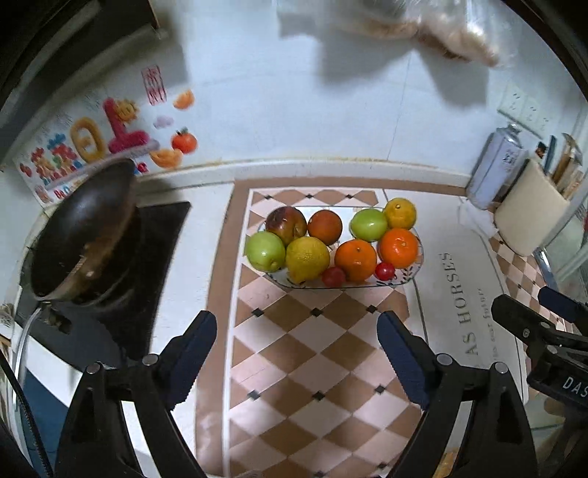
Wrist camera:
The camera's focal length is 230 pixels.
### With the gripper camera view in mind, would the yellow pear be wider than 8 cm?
No.

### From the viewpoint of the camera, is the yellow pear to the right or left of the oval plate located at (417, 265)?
Left.

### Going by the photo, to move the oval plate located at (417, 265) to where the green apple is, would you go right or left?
Left.

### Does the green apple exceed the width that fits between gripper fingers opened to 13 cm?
No.

